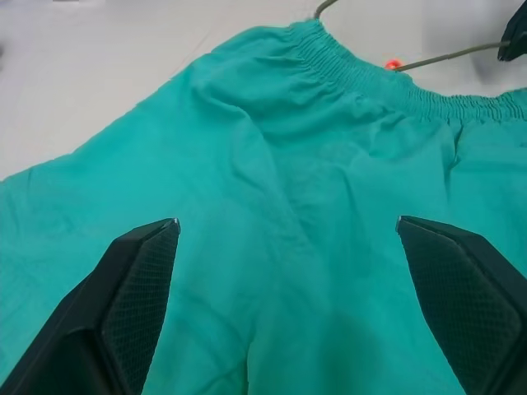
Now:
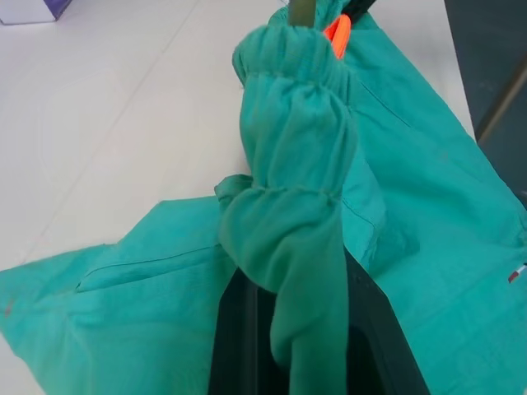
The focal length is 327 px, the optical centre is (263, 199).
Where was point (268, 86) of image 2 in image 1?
moved
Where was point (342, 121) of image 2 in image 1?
moved
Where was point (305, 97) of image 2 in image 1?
moved
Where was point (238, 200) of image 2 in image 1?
moved
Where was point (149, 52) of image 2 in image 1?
[188, 46]
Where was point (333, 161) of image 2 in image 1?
moved
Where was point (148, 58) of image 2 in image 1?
[186, 53]
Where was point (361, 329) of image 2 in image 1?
on the gripper
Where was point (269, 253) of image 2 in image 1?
moved
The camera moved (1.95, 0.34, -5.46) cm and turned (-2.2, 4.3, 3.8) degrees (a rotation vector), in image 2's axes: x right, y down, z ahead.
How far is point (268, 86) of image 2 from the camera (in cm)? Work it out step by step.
Same point in image 1: it moved, so can't triangulate
Depth by eye ~ 6.5 cm
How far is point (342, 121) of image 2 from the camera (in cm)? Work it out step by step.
Same point in image 1: it moved, so can't triangulate
Depth by eye ~ 6.4 cm
